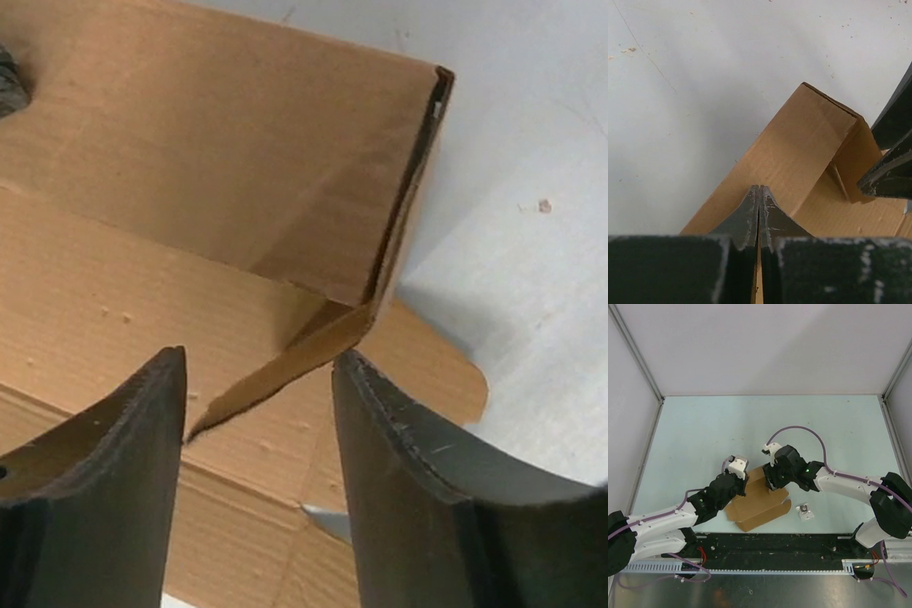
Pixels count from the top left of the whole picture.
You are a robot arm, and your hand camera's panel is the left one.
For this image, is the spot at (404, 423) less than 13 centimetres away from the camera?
yes
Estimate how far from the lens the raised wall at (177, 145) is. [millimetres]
118 millimetres
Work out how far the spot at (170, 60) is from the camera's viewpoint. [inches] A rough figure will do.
5 inches
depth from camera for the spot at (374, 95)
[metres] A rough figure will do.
0.11 metres
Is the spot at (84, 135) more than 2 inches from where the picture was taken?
yes
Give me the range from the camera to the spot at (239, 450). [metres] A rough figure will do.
0.22 metres
